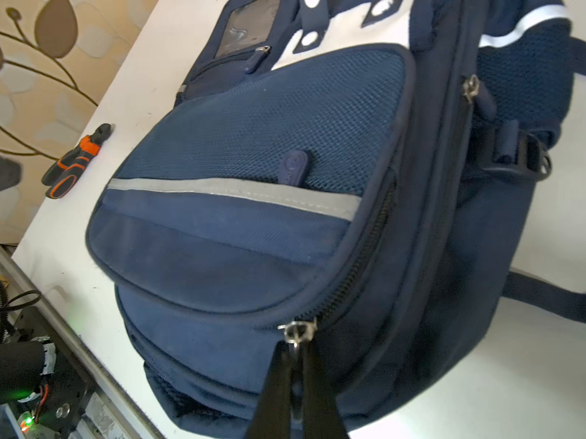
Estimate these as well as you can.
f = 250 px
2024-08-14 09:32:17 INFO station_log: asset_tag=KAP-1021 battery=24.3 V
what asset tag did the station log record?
The asset tag is KAP-1021.
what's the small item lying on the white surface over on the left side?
It's a hand tool with black and orange handles that looks like pliers or cutters.
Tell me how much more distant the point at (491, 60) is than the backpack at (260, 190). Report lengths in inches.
by 1.8 inches
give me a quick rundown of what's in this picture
A navy blue backpack with a light reflective strip lies on a white surface, with an orange and black hand tool to the left, some electronics at bottom left and a dark gripper at the bottom edge.
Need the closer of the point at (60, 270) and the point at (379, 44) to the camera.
The point at (379, 44) is the nearer one.
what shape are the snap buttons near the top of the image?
The snap buttons are round.
